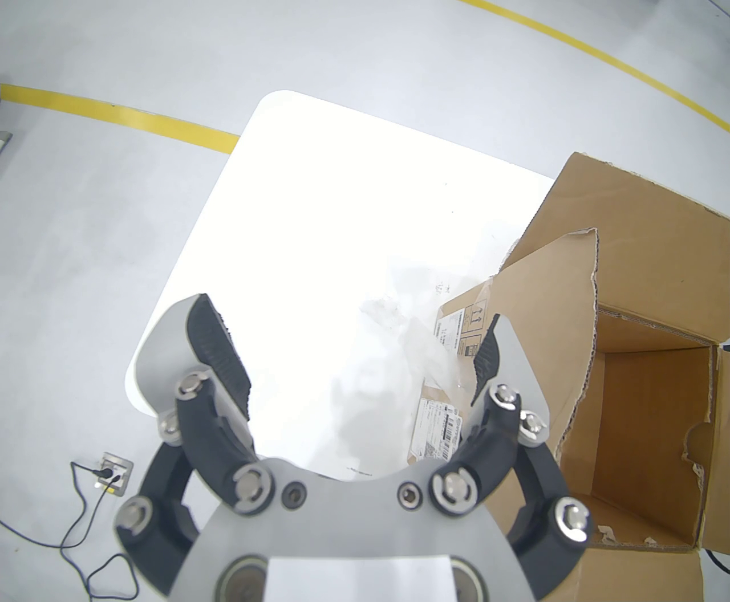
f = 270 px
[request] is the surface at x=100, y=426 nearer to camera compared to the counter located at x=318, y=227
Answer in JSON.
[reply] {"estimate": false}
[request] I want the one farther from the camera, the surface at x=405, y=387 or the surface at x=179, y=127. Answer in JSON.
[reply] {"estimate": "surface at x=179, y=127"}
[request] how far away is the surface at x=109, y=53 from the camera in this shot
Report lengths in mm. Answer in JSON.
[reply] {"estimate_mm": 1183}
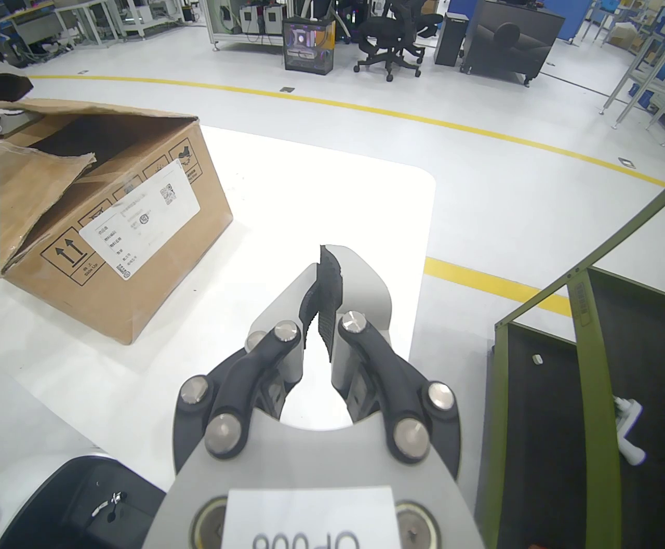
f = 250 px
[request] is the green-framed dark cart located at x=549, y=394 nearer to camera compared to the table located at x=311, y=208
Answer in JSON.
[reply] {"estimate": false}
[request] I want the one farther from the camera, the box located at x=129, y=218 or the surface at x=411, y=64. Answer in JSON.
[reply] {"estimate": "surface at x=411, y=64"}
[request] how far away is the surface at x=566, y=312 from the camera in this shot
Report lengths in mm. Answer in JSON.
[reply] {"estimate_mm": 1008}
